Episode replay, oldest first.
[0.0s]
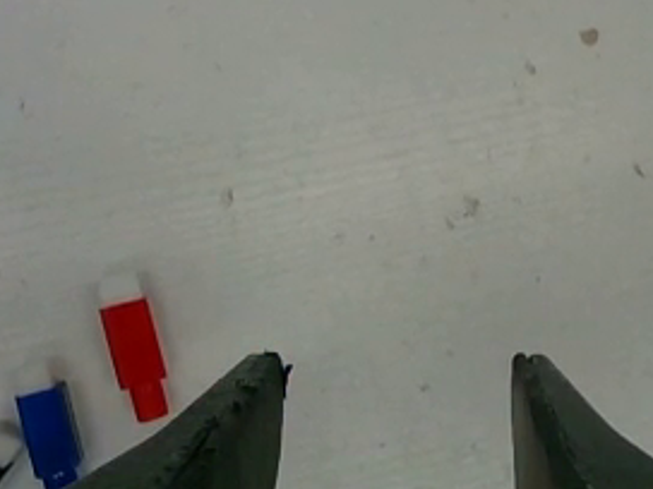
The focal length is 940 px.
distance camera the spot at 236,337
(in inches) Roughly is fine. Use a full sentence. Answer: The scene depth at the spot at 236,337 is 11 inches.
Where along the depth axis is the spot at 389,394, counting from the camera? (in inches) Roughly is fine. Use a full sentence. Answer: The depth of the spot at 389,394 is 11 inches.
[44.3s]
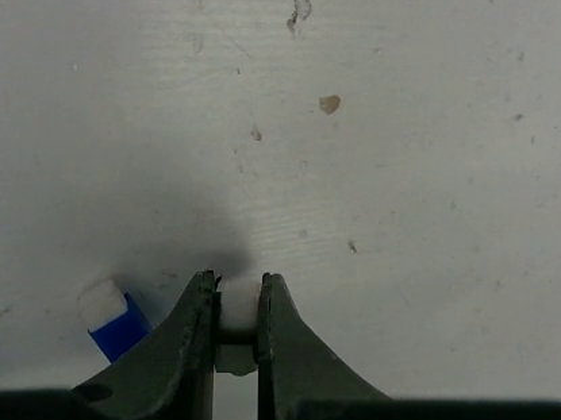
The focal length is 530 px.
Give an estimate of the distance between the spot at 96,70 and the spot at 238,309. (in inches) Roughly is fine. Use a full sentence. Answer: The actual distance between the spot at 96,70 and the spot at 238,309 is close to 3 inches.
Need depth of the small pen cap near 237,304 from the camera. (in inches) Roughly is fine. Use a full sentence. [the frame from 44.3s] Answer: The small pen cap near 237,304 sits 5 inches from the camera.
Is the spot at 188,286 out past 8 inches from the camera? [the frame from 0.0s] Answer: Yes.
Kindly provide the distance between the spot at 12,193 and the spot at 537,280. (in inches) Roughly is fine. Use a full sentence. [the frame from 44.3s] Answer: The distance separating the spot at 12,193 and the spot at 537,280 is roughly 7 inches.
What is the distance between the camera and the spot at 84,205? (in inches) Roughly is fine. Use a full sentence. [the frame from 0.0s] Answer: The picture puts the spot at 84,205 at a depth of 11 inches.
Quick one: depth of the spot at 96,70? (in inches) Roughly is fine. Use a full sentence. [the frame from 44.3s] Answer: The spot at 96,70 lies at roughly 5 inches from the camera.
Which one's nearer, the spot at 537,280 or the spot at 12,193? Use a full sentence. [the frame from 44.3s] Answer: Comparing the spot at 537,280 and the spot at 12,193, the smaller distance from the camera belongs to the spot at 12,193.
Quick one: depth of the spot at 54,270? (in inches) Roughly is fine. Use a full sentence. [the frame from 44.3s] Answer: Along the camera's viewing axis, the spot at 54,270 is 6 inches out.
